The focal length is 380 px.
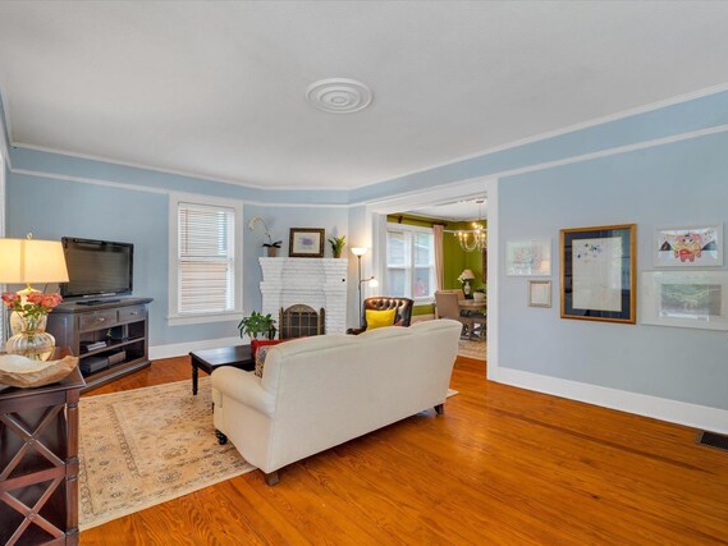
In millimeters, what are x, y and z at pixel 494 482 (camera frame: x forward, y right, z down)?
(2338, 794, 1279)

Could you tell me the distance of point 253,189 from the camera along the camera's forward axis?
6221 millimetres

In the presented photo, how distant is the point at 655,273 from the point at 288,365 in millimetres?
3195

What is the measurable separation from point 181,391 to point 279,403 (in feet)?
7.49

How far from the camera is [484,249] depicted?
912 cm

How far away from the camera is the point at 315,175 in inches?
224

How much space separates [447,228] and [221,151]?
250 inches

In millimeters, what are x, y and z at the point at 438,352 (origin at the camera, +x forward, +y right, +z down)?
(3110, 601, 645)

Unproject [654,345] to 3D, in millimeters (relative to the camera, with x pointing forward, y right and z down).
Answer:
(3325, 2495, 627)

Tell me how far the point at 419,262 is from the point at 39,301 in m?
7.80

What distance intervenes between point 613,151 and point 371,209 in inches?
132

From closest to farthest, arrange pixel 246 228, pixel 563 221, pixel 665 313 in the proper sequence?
pixel 665 313 → pixel 563 221 → pixel 246 228

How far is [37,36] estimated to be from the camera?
7.58ft

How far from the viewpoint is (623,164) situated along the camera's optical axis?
11.4 ft

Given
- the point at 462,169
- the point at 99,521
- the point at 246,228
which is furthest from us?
the point at 246,228

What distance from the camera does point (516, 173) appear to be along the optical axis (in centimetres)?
423

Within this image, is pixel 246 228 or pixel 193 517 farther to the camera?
pixel 246 228

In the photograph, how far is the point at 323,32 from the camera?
89.1 inches

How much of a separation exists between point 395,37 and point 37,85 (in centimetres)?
280

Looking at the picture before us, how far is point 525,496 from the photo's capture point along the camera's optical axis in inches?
86.6

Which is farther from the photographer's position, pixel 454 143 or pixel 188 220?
pixel 188 220

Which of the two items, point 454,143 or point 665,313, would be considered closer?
point 665,313

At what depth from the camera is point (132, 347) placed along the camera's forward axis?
475cm
